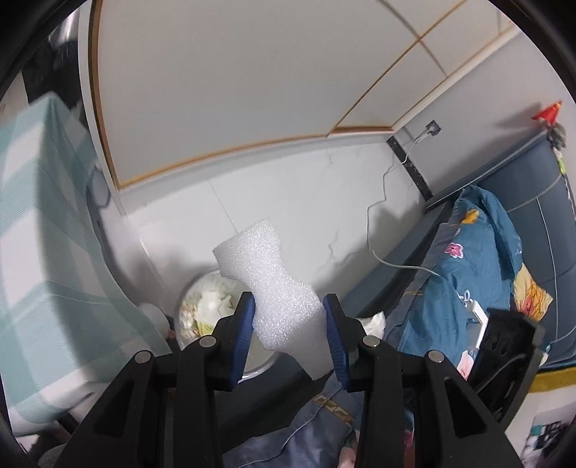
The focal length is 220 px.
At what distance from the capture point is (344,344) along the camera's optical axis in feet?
0.255

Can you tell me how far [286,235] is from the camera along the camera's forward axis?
71.8 cm

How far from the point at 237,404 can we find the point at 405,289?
434 millimetres

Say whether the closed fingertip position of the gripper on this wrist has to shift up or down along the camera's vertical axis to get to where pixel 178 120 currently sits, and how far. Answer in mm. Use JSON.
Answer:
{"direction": "up", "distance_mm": 285}

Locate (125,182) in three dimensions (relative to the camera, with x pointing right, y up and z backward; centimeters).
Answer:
(-38.4, 15.0, -41.0)

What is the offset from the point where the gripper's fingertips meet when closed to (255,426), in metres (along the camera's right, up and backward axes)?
(-0.050, -0.249, -0.131)

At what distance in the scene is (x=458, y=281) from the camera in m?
0.347

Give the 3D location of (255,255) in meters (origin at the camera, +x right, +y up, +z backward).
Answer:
(-0.017, -0.005, -0.121)

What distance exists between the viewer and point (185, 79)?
0.883ft

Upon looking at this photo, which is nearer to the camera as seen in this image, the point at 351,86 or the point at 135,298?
the point at 135,298

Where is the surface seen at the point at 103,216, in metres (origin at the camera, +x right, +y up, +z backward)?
(-0.528, 0.084, -0.472)

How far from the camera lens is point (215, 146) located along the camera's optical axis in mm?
525

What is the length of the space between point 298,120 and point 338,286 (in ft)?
1.846

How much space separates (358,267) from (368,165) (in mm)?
604

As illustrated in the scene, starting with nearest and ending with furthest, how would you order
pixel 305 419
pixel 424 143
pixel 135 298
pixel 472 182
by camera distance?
pixel 305 419 < pixel 135 298 < pixel 472 182 < pixel 424 143

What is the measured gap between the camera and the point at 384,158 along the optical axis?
1.209 meters

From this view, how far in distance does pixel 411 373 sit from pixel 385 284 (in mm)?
530

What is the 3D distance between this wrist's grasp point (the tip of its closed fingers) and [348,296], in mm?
599

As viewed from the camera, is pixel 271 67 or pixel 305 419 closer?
pixel 305 419

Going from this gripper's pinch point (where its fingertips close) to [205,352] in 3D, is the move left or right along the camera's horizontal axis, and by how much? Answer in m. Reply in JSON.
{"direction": "left", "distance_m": 0.030}

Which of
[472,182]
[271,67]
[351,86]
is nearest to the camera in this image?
[271,67]

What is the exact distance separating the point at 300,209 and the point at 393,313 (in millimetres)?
492

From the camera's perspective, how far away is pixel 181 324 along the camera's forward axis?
312 mm

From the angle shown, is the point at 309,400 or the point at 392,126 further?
the point at 392,126

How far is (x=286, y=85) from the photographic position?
1.396ft

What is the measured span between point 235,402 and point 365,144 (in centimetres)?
133.2

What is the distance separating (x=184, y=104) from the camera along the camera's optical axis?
32.4 centimetres
